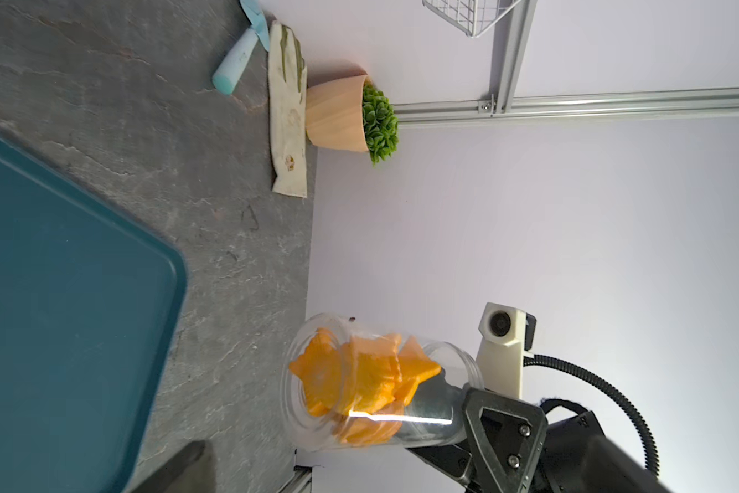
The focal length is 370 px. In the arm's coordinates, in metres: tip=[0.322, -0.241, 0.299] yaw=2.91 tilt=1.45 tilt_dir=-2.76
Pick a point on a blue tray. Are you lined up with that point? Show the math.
Blue tray: at (17, 293)
Going straight down, the gripper lands: left of the picture
Gap right in the picture ≈ 0.109 m
Gap up in the picture ≈ 0.045 m
Picture right, in the arm's axes = (cos(yaw), sin(yaw)) = (cos(2.91), sin(2.91)) = (-0.973, 0.230)
Picture up, in the arm's axes = (-sin(yaw), cos(yaw)) = (-0.230, -0.973)
Move = gap right · picture right + gap up · picture up = 0.109 · (-0.973, 0.230) + 0.045 · (-0.230, -0.973) = (-0.116, -0.019) m
Target = tip + move = (0.322, -0.241) + (-0.116, -0.019) = (0.206, -0.260) m
Distance to move = √((-0.116)² + (-0.019)²) = 0.118 m
Lined up (within 0.02 m)? 0.118 ≥ 0.02, so no
